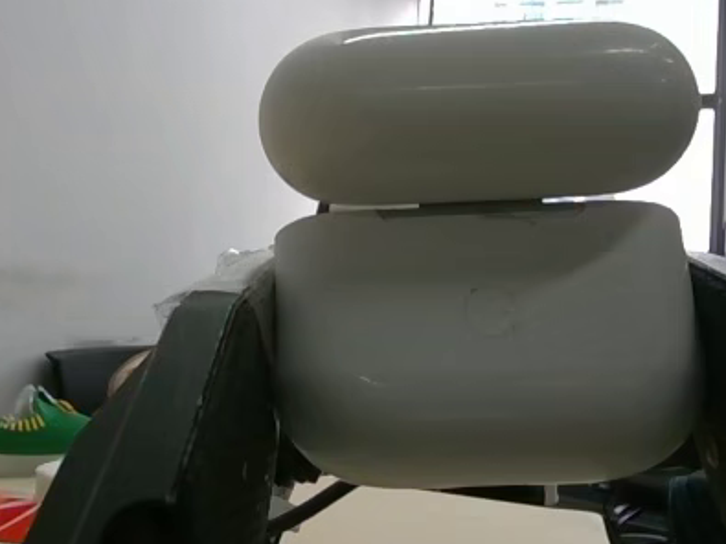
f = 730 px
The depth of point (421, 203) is 9.0 centimeters.
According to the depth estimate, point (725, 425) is 8.1 centimeters from the camera.
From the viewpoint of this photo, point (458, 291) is 8.7 centimeters away.
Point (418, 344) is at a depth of 8.5 centimeters.
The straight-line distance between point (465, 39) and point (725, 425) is 5.3 centimeters.
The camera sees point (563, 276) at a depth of 8.6 centimeters.
